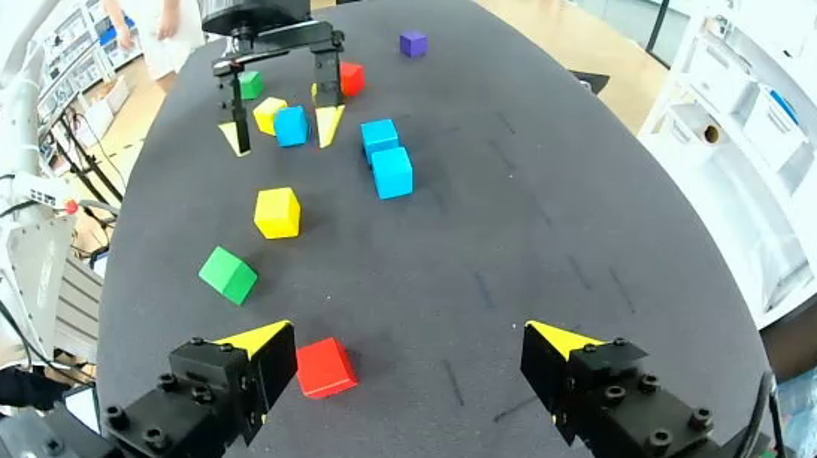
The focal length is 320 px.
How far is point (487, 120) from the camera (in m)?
0.34
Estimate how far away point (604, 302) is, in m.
0.22
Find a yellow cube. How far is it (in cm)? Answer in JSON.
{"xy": [277, 211], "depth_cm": 23.1}
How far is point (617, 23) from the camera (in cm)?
284.5
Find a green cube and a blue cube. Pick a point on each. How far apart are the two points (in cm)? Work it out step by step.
Green cube: at (223, 272), depth ≈ 19.8 cm
Blue cube: at (392, 167), depth ≈ 25.7 cm
Difference in the image plane ≈ 14.7 cm
Depth difference = 25.7 - 19.8 = 5.9 cm
Distance = √(difference in the image plane² + depth difference²) = √(14.7² + 5.9²) = 15.8 cm
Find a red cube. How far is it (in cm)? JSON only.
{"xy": [326, 375], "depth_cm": 16.3}
